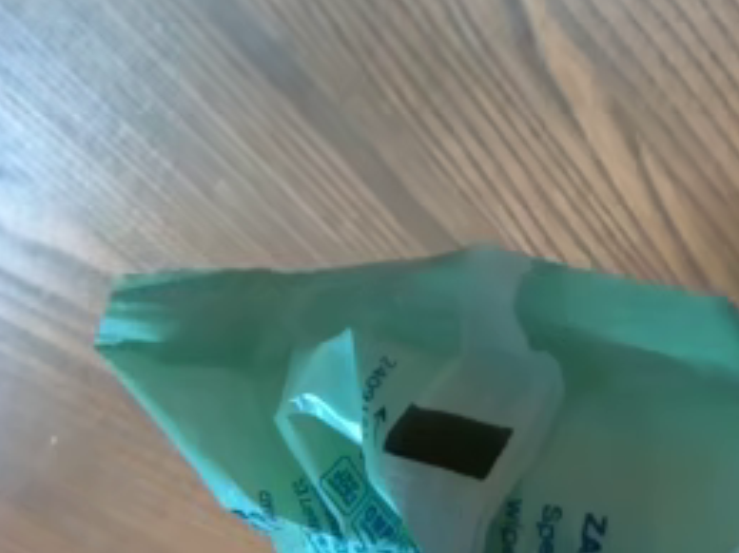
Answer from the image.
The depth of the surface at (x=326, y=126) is 0.304 meters.
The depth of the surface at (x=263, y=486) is 0.102 meters.
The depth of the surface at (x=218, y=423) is 0.104 meters.
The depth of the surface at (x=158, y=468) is 0.397 meters.
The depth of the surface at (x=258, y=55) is 0.289 meters.
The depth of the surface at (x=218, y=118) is 0.301 meters.
